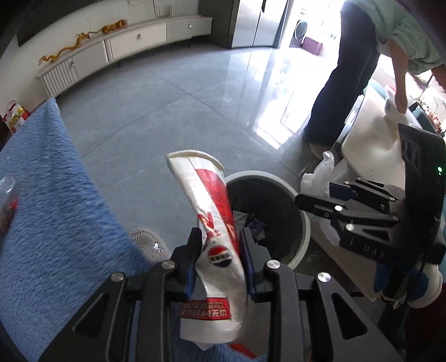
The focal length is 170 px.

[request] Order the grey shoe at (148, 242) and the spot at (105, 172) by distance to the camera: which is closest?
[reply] grey shoe at (148, 242)
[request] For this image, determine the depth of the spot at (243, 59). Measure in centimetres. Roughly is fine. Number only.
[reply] 132
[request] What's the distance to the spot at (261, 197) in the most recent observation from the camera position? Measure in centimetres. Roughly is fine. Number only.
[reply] 44
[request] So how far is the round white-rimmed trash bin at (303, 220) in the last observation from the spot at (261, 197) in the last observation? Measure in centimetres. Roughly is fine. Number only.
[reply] 13
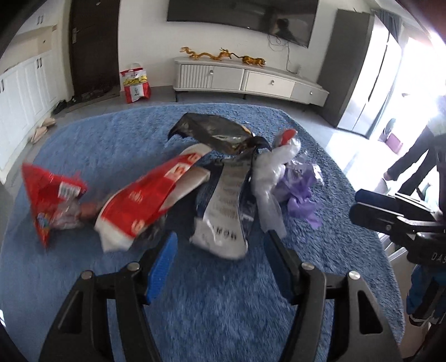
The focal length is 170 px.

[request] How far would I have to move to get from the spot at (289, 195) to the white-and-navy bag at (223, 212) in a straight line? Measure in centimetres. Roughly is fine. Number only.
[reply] 8
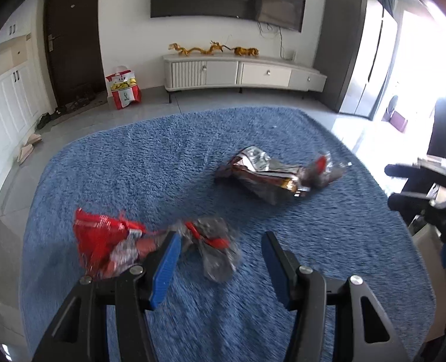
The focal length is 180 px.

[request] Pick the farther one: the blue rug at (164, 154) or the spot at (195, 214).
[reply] blue rug at (164, 154)
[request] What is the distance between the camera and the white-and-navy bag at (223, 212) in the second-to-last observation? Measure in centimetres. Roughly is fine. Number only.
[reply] 16
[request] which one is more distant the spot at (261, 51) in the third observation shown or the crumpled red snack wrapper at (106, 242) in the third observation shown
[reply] spot at (261, 51) in the third observation shown
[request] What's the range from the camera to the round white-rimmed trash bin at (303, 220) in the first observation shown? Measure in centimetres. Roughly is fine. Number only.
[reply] 35
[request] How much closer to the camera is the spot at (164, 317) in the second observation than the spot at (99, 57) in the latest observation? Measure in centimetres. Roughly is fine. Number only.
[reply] 129
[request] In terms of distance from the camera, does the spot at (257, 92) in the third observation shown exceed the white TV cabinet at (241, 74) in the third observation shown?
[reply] Yes.
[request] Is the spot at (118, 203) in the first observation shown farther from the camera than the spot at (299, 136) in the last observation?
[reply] Yes.
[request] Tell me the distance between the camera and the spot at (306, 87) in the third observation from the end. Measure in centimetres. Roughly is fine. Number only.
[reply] 123
